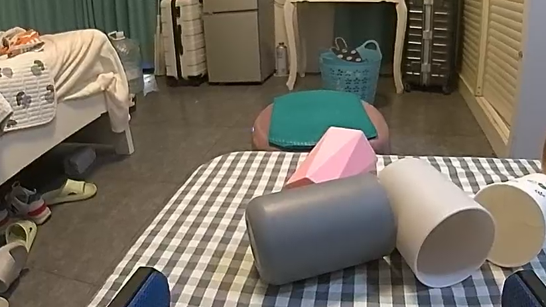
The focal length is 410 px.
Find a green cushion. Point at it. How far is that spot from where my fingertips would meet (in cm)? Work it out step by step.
Where the fingertips would meet: at (333, 263), depth: about 13.1 cm
Green cushion: at (302, 117), depth: about 77.2 cm
Ahead = object depth - fingertip depth = 77.2 - 13.1 = 64.1 cm
Right of the fingertips: about -6.0 cm
Down from the fingertips: about -11.0 cm
Straight-line distance = sqrt(ahead^2 + right^2 + down^2) = sqrt(64.1^2 + (-6.0)^2 + (-11.0)^2) = 65.3 cm
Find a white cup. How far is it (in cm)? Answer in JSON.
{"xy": [523, 206], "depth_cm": 29.0}
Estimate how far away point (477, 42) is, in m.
2.13
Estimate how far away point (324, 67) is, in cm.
214.2
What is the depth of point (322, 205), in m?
0.29
